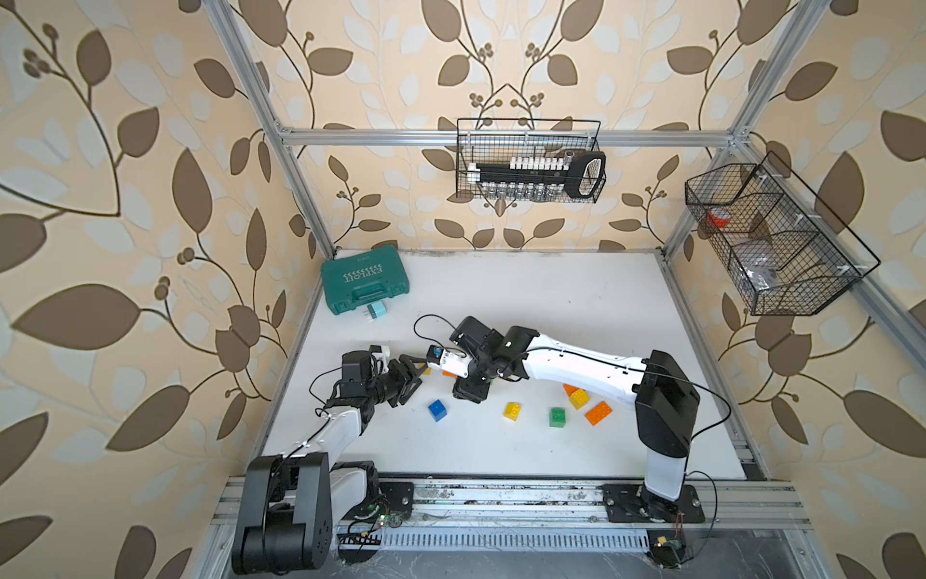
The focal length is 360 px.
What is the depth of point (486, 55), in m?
0.803
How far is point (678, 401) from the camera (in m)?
0.500
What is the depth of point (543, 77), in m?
0.836
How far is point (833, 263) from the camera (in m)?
0.653
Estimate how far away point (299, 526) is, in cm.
41.0
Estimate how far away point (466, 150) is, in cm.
95.6
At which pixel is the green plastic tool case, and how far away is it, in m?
(351, 282), 1.085 m
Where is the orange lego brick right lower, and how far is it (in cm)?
(601, 411), 87.3 cm
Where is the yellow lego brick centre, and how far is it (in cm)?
(511, 411), 85.9 cm
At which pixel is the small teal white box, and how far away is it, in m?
(377, 310), 1.050 m
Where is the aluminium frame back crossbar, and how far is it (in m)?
(442, 138), 0.919 m
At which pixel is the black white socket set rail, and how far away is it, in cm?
(583, 174), 84.9 cm
